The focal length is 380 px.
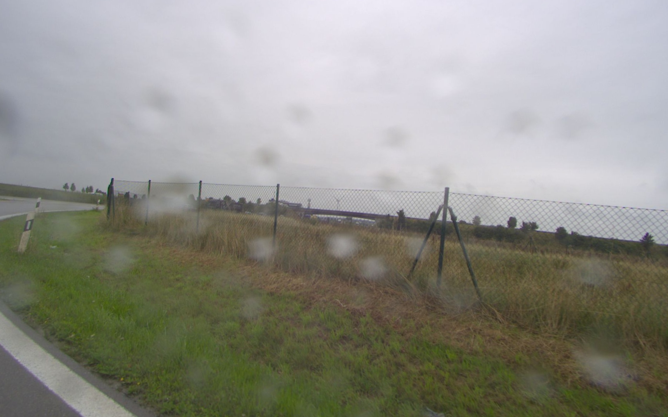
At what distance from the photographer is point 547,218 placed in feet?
17.1

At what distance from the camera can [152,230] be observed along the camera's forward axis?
11233mm

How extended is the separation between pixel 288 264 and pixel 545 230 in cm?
449

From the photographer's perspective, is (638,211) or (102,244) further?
(102,244)

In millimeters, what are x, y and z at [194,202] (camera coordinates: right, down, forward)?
(-3609, -150, 9889)

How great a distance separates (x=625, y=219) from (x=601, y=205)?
0.97 ft

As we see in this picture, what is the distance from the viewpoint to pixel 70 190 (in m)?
52.4

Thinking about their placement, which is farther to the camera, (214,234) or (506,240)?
(506,240)

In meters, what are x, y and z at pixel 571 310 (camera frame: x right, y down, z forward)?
(3.07, 1.27, 4.96)

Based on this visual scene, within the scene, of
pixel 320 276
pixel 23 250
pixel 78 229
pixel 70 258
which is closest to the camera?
pixel 320 276

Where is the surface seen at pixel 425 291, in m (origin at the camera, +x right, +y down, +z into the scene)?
(1.38, 1.21, 5.76)

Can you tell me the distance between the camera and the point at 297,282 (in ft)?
22.2

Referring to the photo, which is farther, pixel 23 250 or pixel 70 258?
pixel 70 258

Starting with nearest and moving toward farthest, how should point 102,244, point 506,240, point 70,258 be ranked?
1. point 70,258
2. point 102,244
3. point 506,240

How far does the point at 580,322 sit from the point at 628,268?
31.1 m

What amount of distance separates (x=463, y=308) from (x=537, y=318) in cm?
93

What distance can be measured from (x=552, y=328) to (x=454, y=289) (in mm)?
1296

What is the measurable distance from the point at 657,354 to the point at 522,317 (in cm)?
142

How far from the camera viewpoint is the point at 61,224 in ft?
53.0

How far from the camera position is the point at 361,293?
20.5 feet

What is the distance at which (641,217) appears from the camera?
4.76 metres

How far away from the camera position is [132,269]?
8134mm

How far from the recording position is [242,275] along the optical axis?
7382mm
